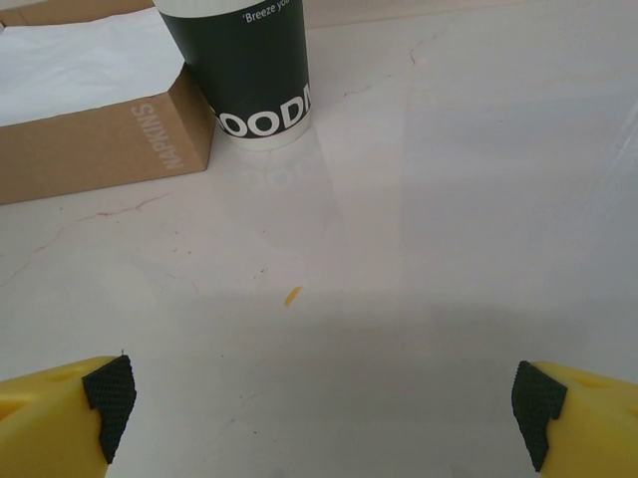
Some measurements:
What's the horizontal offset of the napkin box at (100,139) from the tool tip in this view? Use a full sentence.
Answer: Compared with the fingertips, the napkin box at (100,139) sits off to the side by 13.4 centimetres left.
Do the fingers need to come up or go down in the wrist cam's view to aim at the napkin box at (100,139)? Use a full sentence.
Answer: From the wrist cam's viewpoint, getting the tool on the napkin box at (100,139) means going up.
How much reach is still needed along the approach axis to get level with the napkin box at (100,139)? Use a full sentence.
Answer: Ignoring sideways offset, the napkin box at (100,139) is ahead of the fingertips along the gripper's pointing direction by 16.7 centimetres.
